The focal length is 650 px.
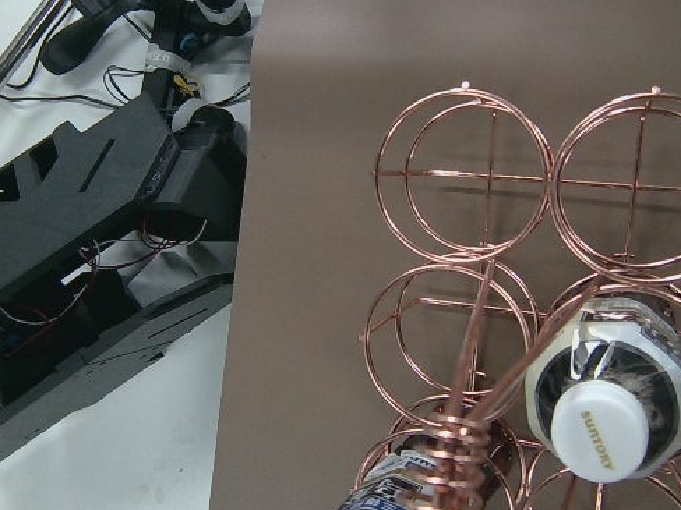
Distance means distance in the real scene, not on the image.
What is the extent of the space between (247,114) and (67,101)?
20.3cm

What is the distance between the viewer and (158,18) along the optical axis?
23.03 inches

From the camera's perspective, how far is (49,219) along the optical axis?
49.2 centimetres

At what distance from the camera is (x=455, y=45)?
440 millimetres

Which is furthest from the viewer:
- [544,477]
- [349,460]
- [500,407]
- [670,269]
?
[349,460]

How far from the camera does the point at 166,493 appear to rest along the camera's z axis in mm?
625

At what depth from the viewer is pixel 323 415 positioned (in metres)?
0.478

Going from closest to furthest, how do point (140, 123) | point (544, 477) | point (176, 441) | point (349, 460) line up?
point (544, 477), point (349, 460), point (140, 123), point (176, 441)

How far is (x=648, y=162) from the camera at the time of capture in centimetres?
40.3

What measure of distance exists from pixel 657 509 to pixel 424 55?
335 millimetres

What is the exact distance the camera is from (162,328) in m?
0.518

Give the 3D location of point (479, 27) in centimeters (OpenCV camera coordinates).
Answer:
(9.4, -15.5, 43.4)

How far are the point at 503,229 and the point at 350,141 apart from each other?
12.5 cm

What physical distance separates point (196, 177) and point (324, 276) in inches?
4.75

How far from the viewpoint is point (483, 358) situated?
0.439 meters

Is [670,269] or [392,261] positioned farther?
[392,261]

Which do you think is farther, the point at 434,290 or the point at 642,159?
the point at 434,290

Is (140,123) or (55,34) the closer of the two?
(140,123)

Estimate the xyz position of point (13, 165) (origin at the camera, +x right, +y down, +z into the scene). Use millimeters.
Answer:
(-274, -76, 553)

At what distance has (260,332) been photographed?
49.2 cm

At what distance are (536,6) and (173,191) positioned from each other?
282 mm

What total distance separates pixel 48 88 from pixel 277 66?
0.316 m

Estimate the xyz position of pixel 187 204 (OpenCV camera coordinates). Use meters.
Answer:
(-0.111, -0.037, 0.476)
